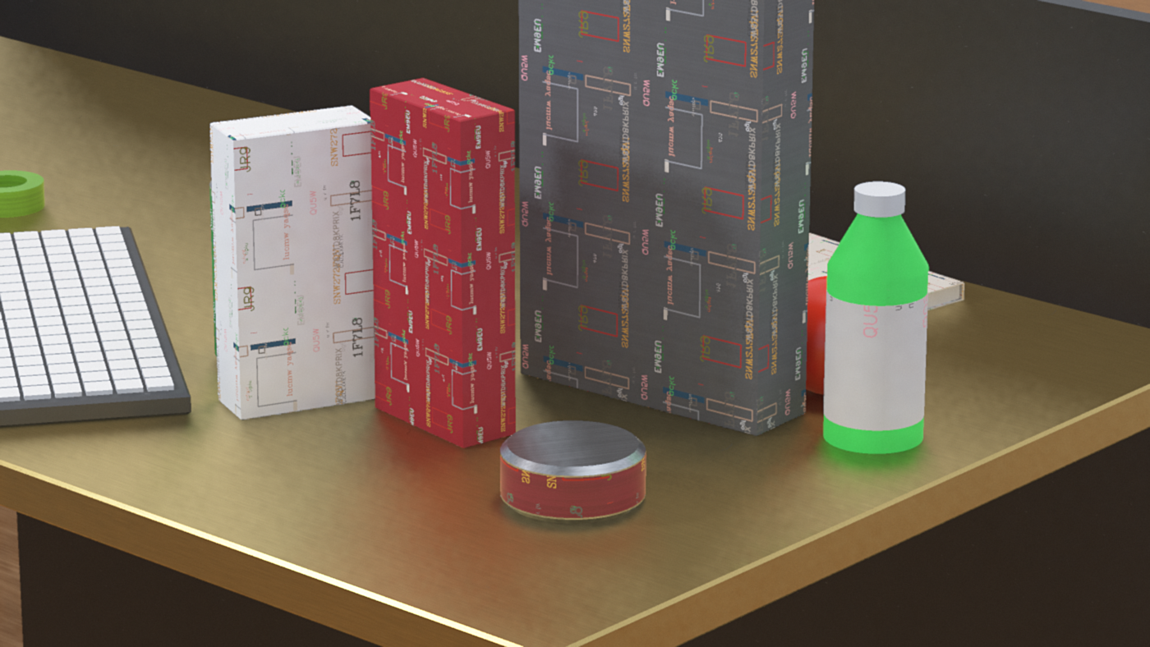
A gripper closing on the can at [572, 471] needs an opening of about 8 cm.
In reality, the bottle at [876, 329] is 6 cm wide.
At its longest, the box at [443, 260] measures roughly 22 cm.
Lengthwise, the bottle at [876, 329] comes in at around 16 cm.
